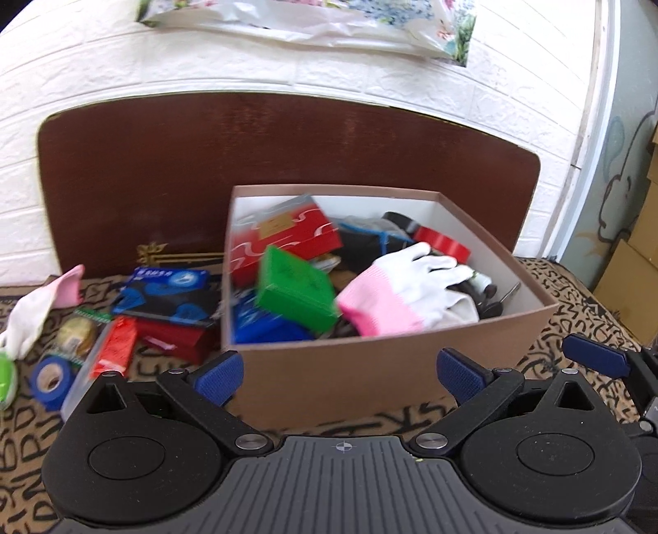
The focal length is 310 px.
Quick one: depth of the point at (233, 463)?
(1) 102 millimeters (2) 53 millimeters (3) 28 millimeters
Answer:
2
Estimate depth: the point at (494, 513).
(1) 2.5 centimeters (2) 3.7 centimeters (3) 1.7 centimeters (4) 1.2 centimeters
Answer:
2
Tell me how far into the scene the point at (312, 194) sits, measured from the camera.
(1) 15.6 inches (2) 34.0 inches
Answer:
1
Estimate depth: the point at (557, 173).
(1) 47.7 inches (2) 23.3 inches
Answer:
2
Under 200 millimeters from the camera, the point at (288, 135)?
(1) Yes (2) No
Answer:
2
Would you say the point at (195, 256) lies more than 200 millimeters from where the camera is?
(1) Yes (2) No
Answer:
1
